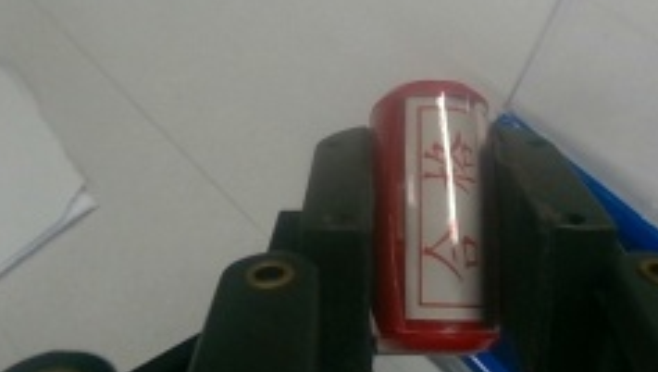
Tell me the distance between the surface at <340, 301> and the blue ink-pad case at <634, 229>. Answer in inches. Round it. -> roughly 6 inches
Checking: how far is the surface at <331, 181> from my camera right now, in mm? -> roughly 89 millimetres
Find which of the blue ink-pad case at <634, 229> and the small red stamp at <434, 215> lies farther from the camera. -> the blue ink-pad case
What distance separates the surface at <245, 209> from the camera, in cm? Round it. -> roughly 25 centimetres
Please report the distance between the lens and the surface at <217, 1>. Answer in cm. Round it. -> roughly 31 centimetres
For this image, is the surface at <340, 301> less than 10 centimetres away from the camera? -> yes
